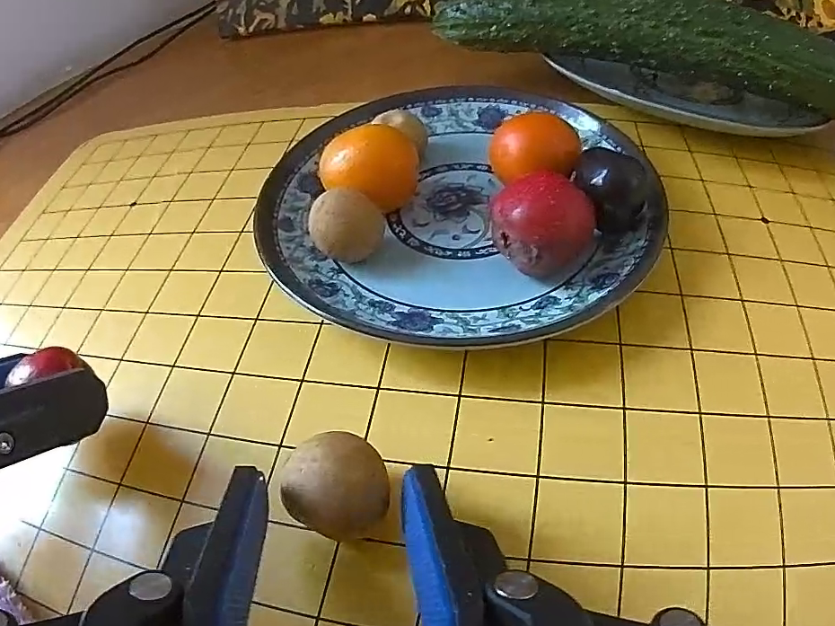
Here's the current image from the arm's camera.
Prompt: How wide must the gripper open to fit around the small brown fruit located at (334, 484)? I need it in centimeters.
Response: 2.7 cm

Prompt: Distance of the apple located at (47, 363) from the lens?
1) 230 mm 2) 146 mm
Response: 2) 146 mm

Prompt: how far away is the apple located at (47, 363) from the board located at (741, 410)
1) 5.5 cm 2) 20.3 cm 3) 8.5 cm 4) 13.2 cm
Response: 2) 20.3 cm

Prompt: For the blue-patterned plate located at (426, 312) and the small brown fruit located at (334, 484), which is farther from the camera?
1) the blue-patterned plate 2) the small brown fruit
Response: 1) the blue-patterned plate

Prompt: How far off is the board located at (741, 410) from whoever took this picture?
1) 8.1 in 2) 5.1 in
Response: 2) 5.1 in

